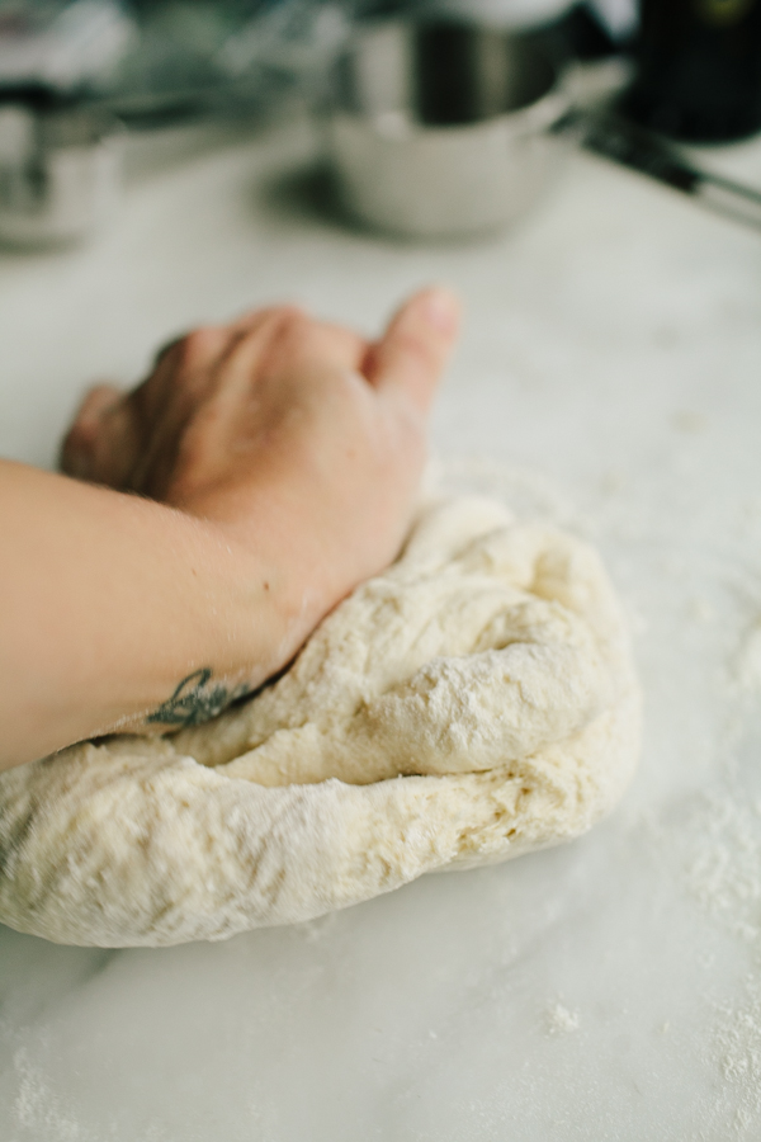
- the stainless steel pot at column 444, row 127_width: 105 mm
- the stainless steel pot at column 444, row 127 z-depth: 570 mm
